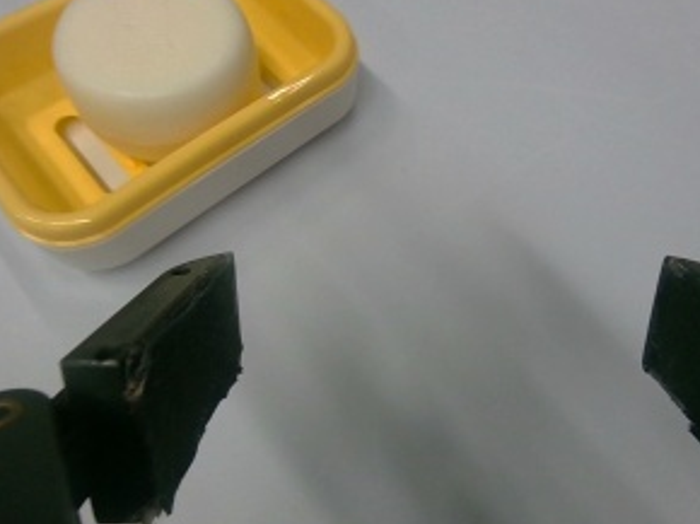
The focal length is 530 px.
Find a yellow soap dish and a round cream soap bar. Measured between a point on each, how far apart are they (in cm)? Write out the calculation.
Yellow soap dish: pixel (97, 211), depth: about 15.6 cm
Round cream soap bar: pixel (155, 49), depth: about 16.7 cm
Gap in the image plane: about 5.4 cm
Depth gap = 16.7 - 15.6 = 1.1 cm
Distance = sqrt(gap in the image plane^2 + depth gap^2) = sqrt(5.4^2 + 1.1^2) = 5.5 cm
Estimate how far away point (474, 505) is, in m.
0.17
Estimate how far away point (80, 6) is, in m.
0.17
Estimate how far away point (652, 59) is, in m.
0.25
